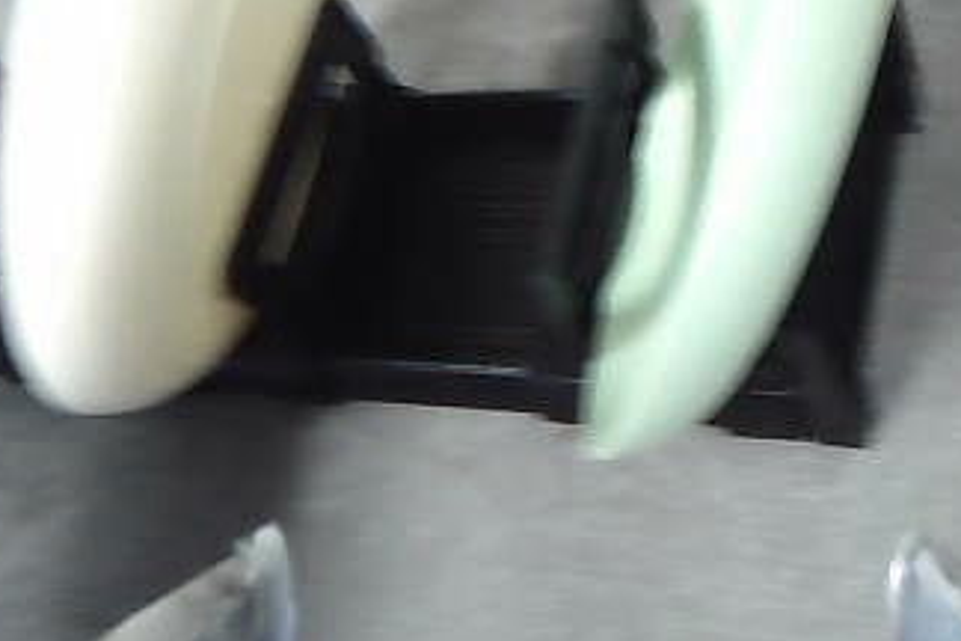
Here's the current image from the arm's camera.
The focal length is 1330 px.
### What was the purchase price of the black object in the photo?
The photo cannot show that.

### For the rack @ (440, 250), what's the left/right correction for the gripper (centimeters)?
5.2 cm to the left, approximately.

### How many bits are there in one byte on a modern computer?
Eight bits.

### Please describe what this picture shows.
A blurry close view shows two smooth, curved, pale objects at a black rack-like structure on a grey surface, with the tips of a gripper at the lower edge.

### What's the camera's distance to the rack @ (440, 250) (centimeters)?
Its depth is about 45.3 cm.

